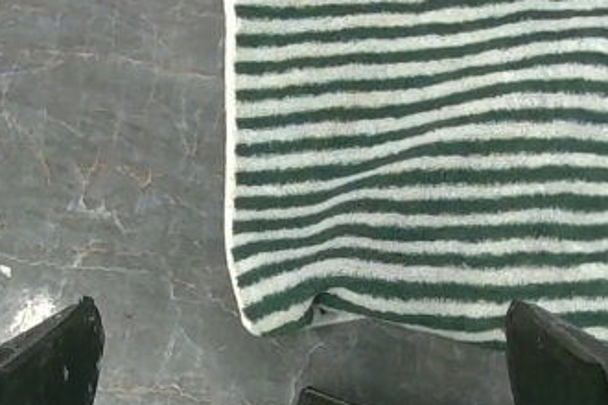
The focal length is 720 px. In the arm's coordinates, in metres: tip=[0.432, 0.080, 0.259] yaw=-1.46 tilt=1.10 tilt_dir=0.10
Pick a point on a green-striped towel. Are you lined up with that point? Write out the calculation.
Green-striped towel: at (592, 122)
Spot straight below the gripper: (290, 370)
Offset right in the picture ~ 0.162 m
Offset up in the picture ~ 0.130 m
Picture right, in the arm's axes = (cos(yaw), sin(yaw)) = (cos(-1.46), sin(-1.46)) = (0.111, -0.994)
Picture up, in the arm's axes = (-sin(yaw), cos(yaw)) = (0.994, 0.111)
Move = offset right * picture right + offset up * picture up = 0.162 * (0.111, -0.994) + 0.130 * (0.994, 0.111) = (0.147, -0.147) m
Goal = tip + move = (0.432, 0.080) + (0.147, -0.147) = (0.579, -0.067) m
Distance to move = sqrt(0.147**2 + (-0.147)**2) = 0.208 m
Lined up (within 0.02 m)? 0.208 >= 0.02, so no
